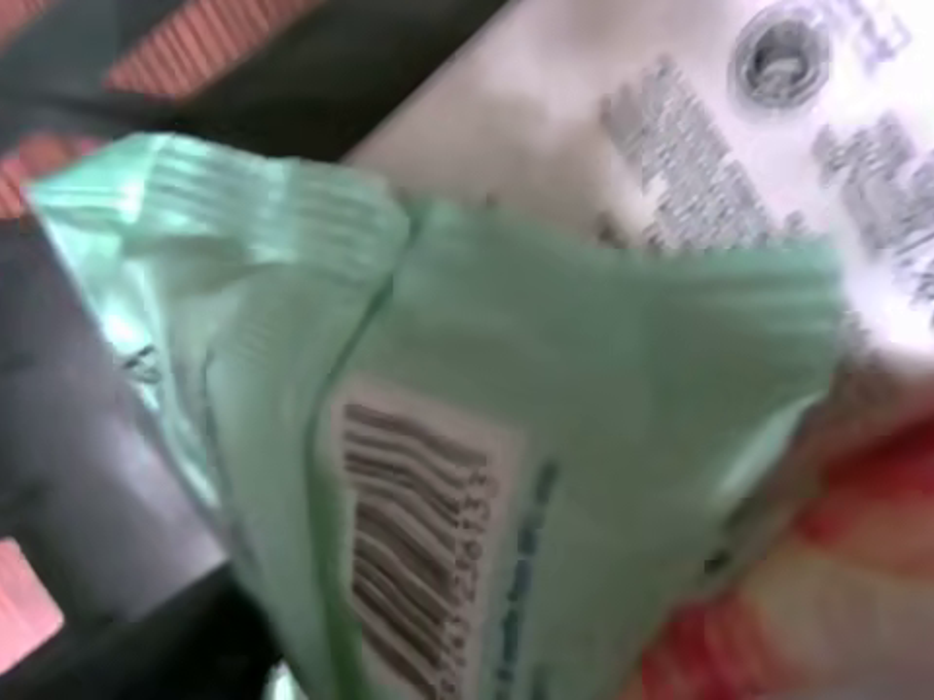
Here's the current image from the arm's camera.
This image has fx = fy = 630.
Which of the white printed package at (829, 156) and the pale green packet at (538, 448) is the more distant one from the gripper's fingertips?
white printed package
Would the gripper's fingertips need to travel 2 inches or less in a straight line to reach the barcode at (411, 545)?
Yep
